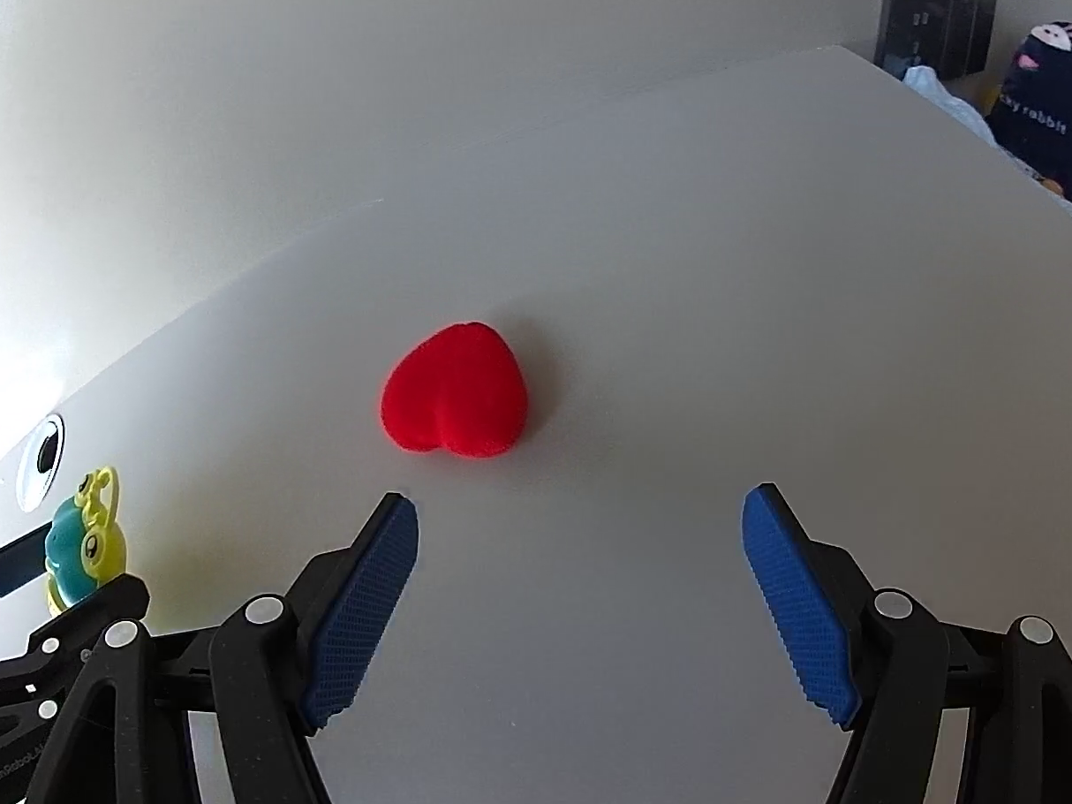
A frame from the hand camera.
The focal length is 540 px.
Jaw opening for the red plush heart in millimetres? Don't use digits.
Answer:
forty-five millimetres
What distance is the red plush heart from the camera at in millimetres? Don't use digits.
Answer:
one hundred sixty millimetres
